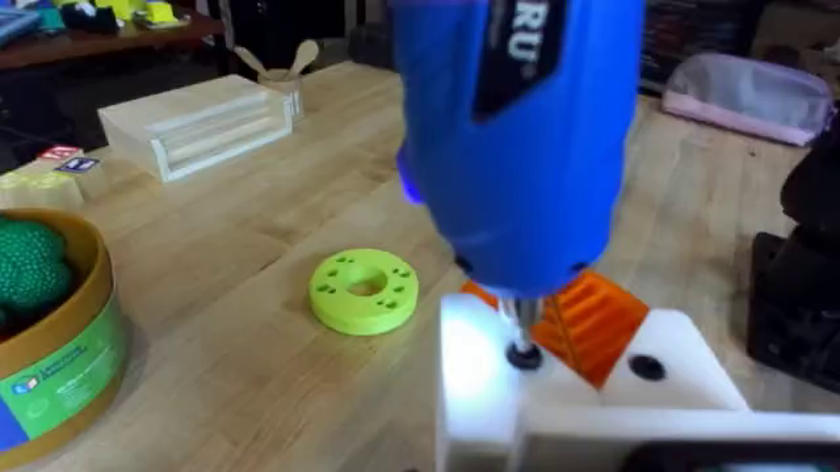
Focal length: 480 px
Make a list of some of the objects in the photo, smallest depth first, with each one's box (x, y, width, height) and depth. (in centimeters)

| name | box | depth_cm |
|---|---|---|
| green textured ball | [0, 220, 64, 45] | 28.6 |
| green textured ball | [7, 262, 65, 50] | 29.0 |
| lime green disc | [308, 249, 111, 87] | 40.7 |
| wooden block | [71, 164, 39, 37] | 50.6 |
| wooden block | [37, 144, 47, 17] | 51.8 |
| wooden block | [98, 75, 195, 107] | 54.5 |
| wooden spoon | [287, 39, 32, 38] | 65.3 |
| clear pink pouch | [663, 54, 172, 92] | 73.3 |

